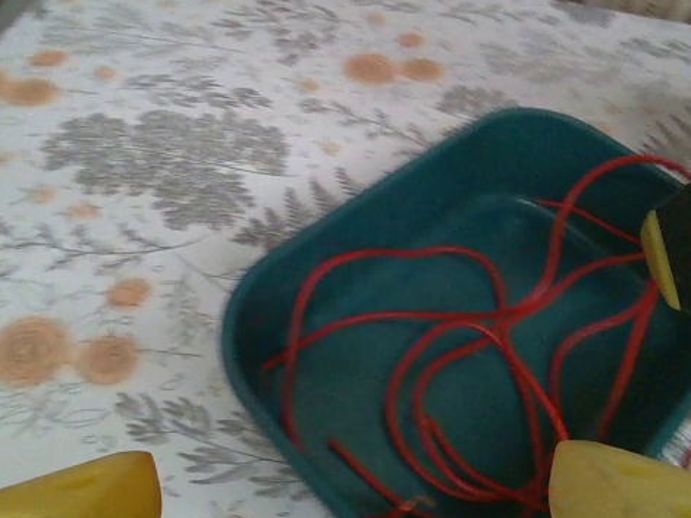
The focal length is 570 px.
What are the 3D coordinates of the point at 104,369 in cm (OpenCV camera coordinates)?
(-11.8, 5.4, 27.8)

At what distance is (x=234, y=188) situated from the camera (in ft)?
1.17

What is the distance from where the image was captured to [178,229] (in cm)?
33.3

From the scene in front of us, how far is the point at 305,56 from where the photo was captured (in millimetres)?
441

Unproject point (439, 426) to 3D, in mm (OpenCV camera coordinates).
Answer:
(45, 80, 273)

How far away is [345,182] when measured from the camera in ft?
1.20

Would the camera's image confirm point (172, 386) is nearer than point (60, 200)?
Yes

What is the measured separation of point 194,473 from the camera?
0.25m

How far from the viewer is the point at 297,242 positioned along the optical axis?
252 mm

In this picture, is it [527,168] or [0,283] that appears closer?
[0,283]

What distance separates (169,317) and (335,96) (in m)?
0.21

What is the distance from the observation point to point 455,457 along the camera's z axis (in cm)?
26.3

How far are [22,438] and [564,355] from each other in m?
0.27

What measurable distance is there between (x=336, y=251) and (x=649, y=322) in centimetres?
17.8

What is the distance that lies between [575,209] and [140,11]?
0.37 m

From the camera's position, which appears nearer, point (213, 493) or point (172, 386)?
point (213, 493)

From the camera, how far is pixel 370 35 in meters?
0.47
